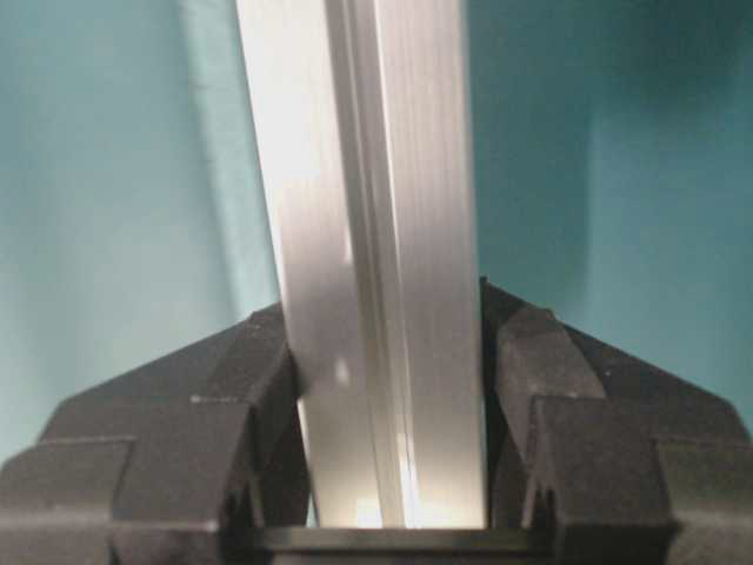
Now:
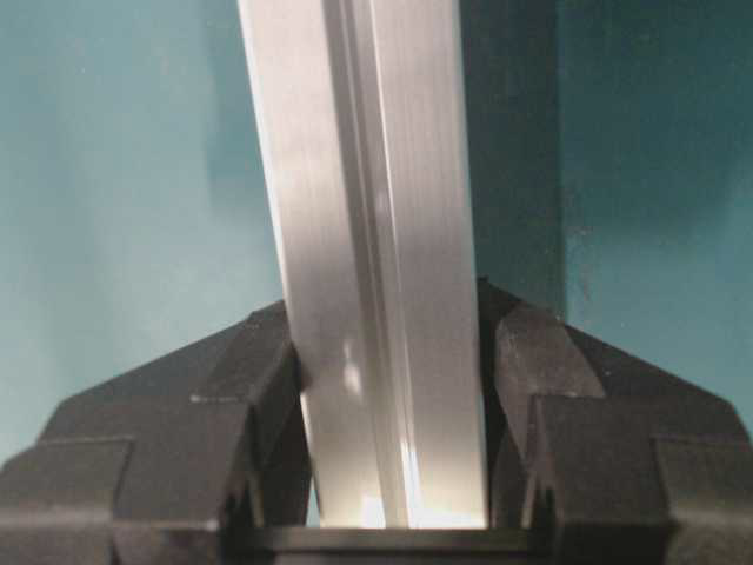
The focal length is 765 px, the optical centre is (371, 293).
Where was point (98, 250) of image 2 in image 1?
[73, 198]
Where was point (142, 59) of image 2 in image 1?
[110, 49]
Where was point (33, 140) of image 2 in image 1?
[24, 110]
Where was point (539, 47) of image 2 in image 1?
hidden
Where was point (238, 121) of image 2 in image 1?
[182, 98]
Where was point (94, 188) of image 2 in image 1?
[71, 149]
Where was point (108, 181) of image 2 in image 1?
[82, 144]
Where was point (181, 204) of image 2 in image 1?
[139, 162]
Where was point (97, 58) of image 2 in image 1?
[74, 47]
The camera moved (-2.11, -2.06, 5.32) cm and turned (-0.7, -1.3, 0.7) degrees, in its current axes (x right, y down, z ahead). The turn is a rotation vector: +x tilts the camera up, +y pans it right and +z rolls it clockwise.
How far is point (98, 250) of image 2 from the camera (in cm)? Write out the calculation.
In image 1: (73, 198)
Lens distortion: small
With the camera's turn undone = (73, 198) rotated by (0.7, 1.3, -0.7) degrees = (91, 193)
Parallax in y = 193 - 250 = -57 px
Pixels from centre = 193 - 293 = -100 px
Depth = (focal length × move down - pixels from centre × move ahead) / parallax = (765 × (-2.06) - (-100) × 5.32) / (-57) = (-1575.9 - (-532)) / (-57) = -1043.9 / (-57) = 18.3 cm
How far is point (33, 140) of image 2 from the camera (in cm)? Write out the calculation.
In image 1: (24, 110)
Lens distortion: small
With the camera's turn undone = (24, 110) rotated by (0.7, 1.3, -0.7) degrees = (41, 106)
Parallax in y = 106 - 140 = -34 px
Pixels from centre = 106 - 293 = -187 px
Depth = (focal length × move down - pixels from centre × move ahead) / parallax = (765 × (-2.06) - (-187) × 5.32) / (-34) = (-1575.9 - (-994.84)) / (-34) = -581.06 / (-34) = 17.1 cm
